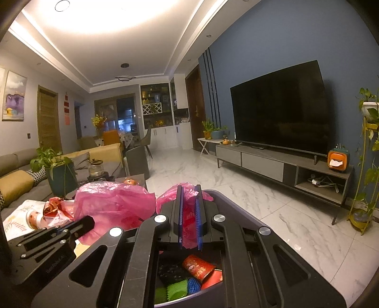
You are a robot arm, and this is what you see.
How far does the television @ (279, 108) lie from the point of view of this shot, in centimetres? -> 127.4 cm
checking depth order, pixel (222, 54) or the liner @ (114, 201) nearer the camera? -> the liner @ (114, 201)
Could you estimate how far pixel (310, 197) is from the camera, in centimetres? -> 98.2 cm
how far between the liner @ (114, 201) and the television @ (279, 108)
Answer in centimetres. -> 163.4 cm
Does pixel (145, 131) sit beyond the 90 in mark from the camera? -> yes
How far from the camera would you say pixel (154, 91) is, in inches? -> 180.3 in
